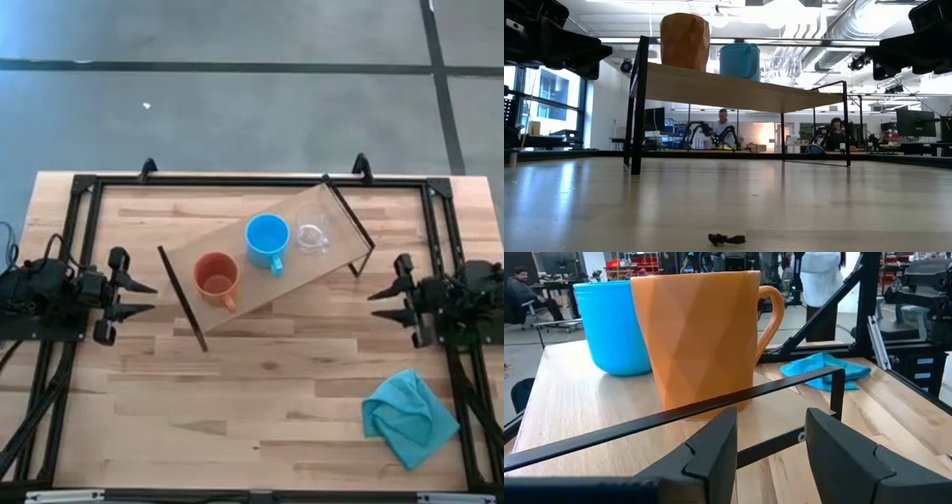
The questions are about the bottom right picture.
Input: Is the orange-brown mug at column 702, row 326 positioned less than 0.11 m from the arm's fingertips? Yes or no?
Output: yes
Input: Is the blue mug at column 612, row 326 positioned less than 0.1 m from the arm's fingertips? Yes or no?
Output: no
